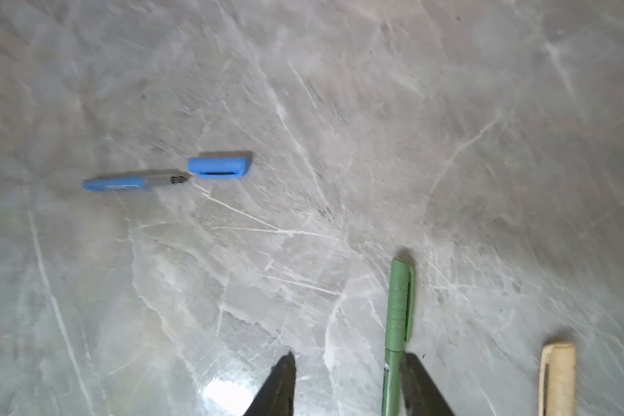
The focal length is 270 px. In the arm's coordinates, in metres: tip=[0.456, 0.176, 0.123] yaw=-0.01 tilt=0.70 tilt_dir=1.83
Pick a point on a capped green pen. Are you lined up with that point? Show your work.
Capped green pen: at (398, 301)
Going straight down, the gripper lands at: (378, 320)
Offset right in the image ≈ 0.016 m
Offset up in the image ≈ 0.014 m
Image right, in the arm's axes = (cos(yaw), sin(yaw)) = (cos(-0.01), sin(-0.01)) = (1.000, -0.010)
Image up, in the arm's axes = (-sin(yaw), cos(yaw)) = (0.010, 1.000)
Move = offset right * image right + offset up * image up = 0.016 * (1.000, -0.010) + 0.014 * (0.010, 1.000) = (0.016, 0.014) m
Target = tip + move = (0.456, 0.176) + (0.016, 0.014) = (0.472, 0.190) m
Distance to move = sqrt(0.016^2 + 0.014^2) = 0.021 m
Lined up (within 0.02 m)? 0.021 >= 0.02, so no
